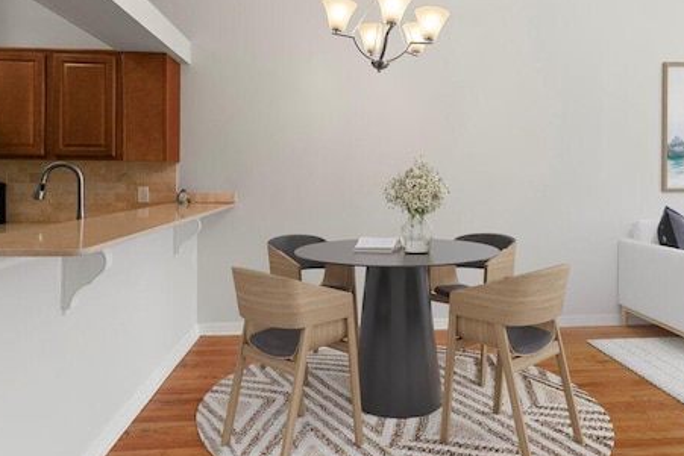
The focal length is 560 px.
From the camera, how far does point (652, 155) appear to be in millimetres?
4450

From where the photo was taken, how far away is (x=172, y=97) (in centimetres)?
406

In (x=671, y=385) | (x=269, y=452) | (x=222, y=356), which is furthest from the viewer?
(x=222, y=356)

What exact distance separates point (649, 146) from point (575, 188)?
28.2 inches

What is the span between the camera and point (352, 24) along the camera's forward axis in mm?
4299

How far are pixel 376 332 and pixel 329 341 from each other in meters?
0.38

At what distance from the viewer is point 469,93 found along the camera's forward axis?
4.31 meters

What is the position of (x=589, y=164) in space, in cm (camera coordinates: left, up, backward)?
(-200, 52, -443)

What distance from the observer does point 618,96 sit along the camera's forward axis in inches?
173

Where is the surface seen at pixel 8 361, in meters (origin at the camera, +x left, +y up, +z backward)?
(1.02, -0.40, -1.79)

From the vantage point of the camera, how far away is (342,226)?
14.4 ft

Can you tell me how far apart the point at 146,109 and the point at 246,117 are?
72cm

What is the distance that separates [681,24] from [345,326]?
12.8ft

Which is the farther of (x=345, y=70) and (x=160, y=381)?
(x=345, y=70)

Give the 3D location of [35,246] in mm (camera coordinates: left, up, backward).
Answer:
(862, -48, -1629)

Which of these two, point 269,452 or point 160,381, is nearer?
point 269,452

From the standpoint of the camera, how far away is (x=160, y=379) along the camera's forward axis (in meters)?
3.36

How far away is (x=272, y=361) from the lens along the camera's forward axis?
243 centimetres

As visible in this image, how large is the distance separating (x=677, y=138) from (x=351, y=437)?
144 inches

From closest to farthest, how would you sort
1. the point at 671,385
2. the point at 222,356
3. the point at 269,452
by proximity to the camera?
the point at 269,452
the point at 671,385
the point at 222,356

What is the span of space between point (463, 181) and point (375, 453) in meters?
2.46

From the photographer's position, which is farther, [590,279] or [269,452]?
[590,279]

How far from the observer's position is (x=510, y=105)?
14.2ft
